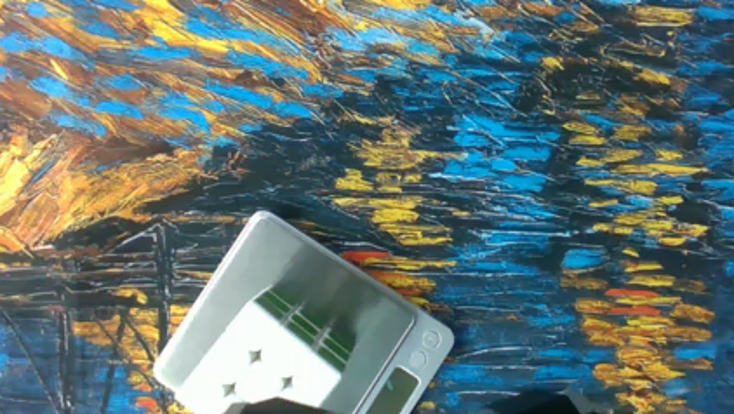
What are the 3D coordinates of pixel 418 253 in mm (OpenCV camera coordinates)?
(28, 25, 425)

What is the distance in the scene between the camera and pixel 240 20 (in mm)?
426

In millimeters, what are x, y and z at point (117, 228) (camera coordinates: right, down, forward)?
(-133, 11, 432)

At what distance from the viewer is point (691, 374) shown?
0.419 meters

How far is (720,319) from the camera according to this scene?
16.43 inches

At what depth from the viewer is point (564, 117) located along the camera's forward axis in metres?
0.418

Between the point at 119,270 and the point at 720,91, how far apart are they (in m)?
0.338

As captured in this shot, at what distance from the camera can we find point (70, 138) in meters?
0.431

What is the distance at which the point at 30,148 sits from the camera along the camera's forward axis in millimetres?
434

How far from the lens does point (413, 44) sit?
42.2cm

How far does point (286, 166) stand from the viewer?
0.427 meters

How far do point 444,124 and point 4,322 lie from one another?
25.7cm

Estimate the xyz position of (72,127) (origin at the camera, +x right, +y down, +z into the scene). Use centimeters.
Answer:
(-15.6, -4.2, 43.1)

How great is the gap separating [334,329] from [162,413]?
0.343 feet

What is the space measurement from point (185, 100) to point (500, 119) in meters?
0.170

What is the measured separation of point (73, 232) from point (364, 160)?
159 mm

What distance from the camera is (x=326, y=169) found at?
0.426m

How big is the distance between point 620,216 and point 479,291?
0.284 feet
